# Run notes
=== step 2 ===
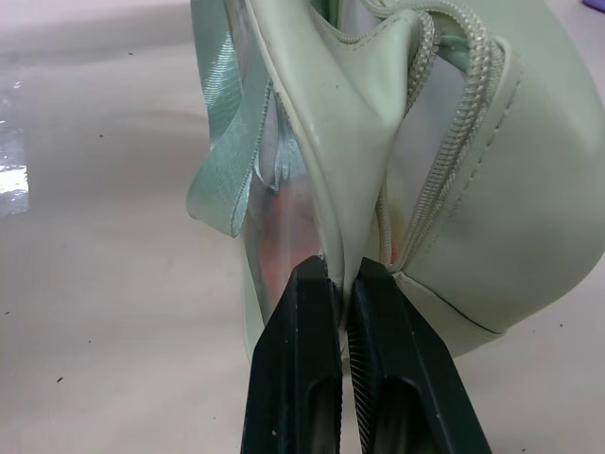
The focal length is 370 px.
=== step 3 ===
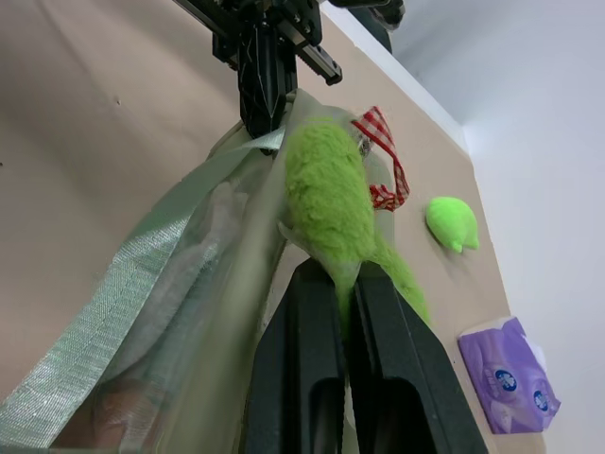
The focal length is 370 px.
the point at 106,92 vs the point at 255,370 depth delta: 21.8 cm.
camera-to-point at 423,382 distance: 6.0 cm.
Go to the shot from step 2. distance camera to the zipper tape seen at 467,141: 7.2 cm.
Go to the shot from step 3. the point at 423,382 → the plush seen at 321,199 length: 4.2 cm.
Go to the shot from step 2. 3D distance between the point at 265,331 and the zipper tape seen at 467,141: 5.3 cm.
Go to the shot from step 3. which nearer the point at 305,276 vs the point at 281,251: The point at 305,276.
